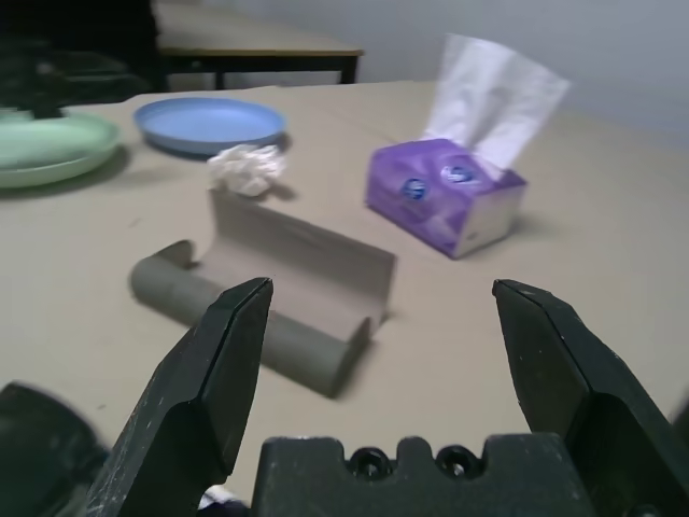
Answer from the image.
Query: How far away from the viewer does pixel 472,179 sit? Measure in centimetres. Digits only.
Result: 36.8
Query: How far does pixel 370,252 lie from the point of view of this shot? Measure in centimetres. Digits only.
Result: 28.9
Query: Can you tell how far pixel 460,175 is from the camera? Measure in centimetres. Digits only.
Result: 37.1
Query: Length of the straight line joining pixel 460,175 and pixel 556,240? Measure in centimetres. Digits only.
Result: 15.0
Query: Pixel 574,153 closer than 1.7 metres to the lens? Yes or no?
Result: yes
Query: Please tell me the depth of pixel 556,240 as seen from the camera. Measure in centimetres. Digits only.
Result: 44.3
